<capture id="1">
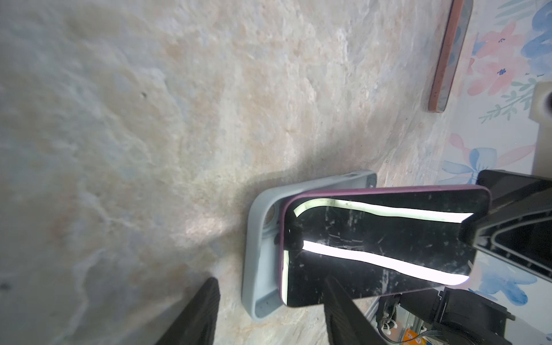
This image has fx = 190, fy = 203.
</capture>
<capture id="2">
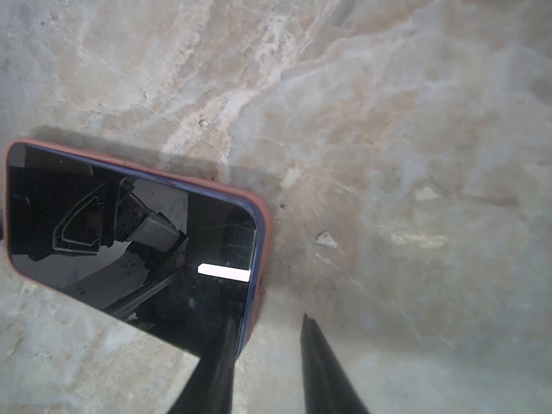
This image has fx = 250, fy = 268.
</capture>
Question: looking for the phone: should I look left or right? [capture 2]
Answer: Left.

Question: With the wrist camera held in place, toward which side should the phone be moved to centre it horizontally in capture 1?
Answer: Left.

